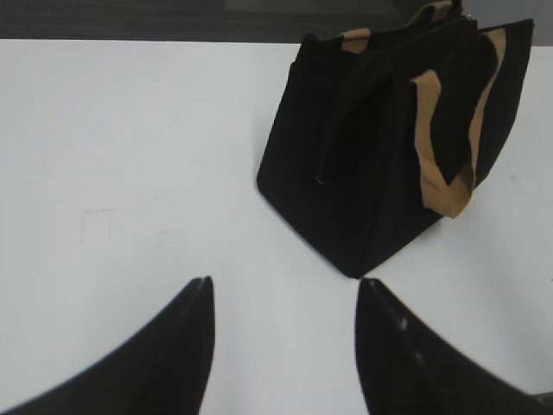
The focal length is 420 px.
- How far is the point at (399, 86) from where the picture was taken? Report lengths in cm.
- 29.1 cm
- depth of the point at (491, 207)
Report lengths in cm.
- 45.6 cm
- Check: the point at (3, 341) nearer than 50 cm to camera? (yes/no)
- yes
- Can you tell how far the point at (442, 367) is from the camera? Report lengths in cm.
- 7.5 cm
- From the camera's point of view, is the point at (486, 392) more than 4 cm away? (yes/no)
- yes
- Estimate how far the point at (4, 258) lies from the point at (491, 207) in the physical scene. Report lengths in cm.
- 48.2 cm
